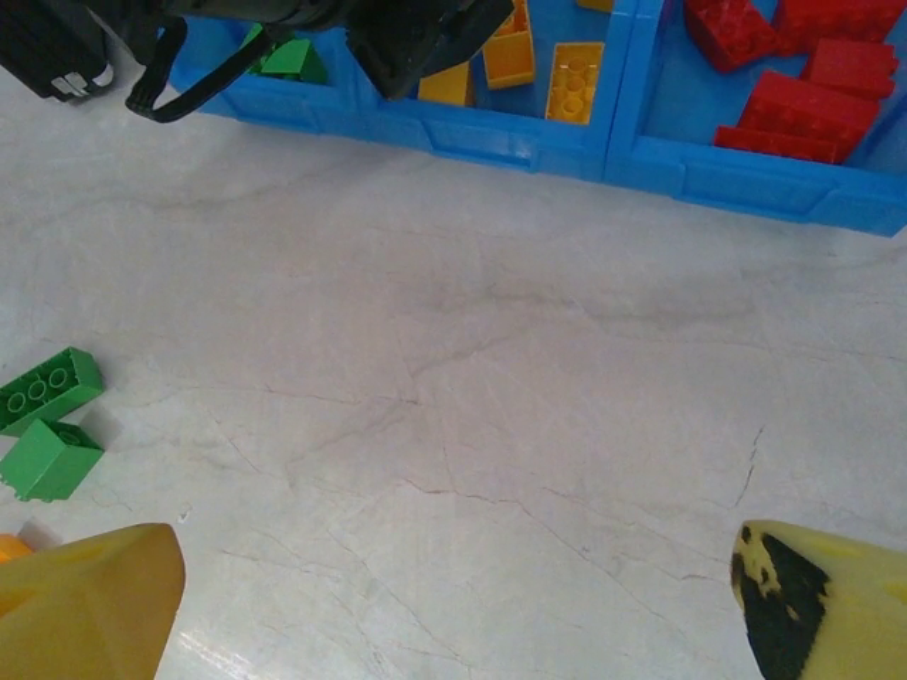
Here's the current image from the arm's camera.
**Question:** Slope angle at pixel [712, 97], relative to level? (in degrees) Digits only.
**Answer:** 0

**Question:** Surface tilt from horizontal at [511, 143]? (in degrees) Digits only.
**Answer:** 84

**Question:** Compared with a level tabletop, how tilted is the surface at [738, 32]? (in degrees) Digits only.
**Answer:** 9

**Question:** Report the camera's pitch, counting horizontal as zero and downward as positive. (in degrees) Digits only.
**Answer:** 69

